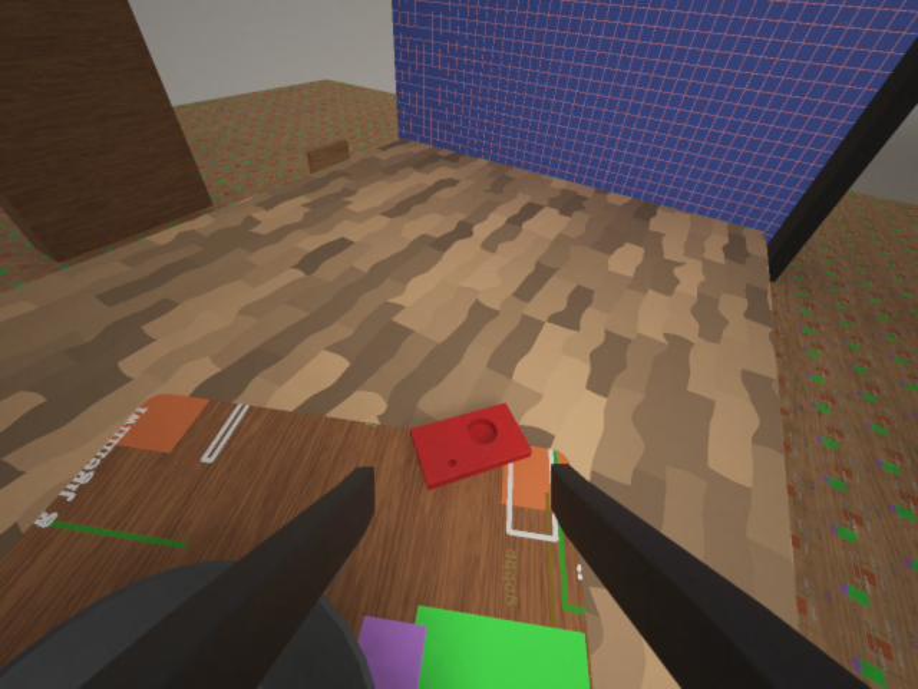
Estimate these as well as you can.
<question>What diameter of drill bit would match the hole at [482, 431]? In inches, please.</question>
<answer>About 0.8in.</answer>
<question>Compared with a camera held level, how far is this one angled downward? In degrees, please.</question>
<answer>About 45 degrees.</answer>
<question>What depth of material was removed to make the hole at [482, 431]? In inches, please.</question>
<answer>About 0.3in.</answer>
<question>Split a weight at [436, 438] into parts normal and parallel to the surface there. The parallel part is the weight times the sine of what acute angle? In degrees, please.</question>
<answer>About 0 degrees.</answer>
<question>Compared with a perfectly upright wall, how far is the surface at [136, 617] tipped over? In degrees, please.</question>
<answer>About 56 degrees.</answer>
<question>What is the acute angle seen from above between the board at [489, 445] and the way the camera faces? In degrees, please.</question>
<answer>About 66 degrees.</answer>
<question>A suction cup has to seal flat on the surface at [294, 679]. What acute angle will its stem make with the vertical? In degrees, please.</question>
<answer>About 26 degrees.</answer>
